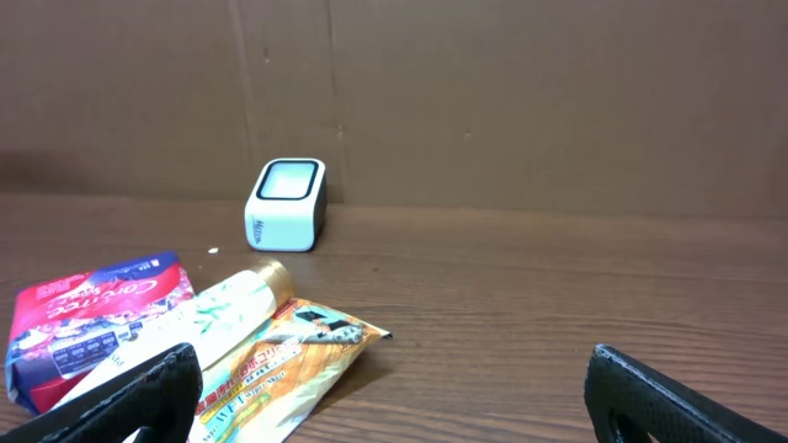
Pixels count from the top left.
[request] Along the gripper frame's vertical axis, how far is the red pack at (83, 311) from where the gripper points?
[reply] Move 127 mm down.
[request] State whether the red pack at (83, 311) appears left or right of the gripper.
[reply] Left, that's it.
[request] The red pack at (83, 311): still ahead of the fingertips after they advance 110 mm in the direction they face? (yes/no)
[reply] yes
